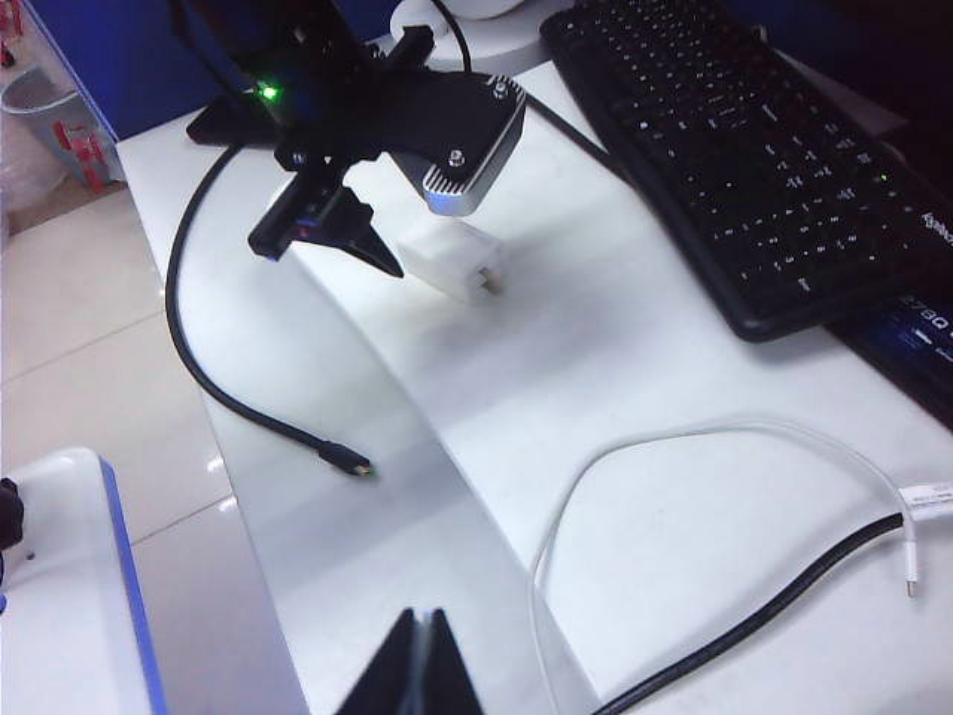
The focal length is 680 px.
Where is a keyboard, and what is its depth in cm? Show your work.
Position in the image: (745, 149)
Edge pixels: (660, 219), (830, 101)
Span in the image = √((830 − 660)² + (219 − 101)²) = 207 px
Real span ≈ 15.4 cm
Distance from the camera = focal length × real span ÷ span in the image = 680 × 15.4 ÷ 207 = 50.6 cm
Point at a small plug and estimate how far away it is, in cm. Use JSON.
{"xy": [347, 459], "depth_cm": 46.1}
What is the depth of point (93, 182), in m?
2.127
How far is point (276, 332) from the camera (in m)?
0.557
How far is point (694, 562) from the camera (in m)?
0.348
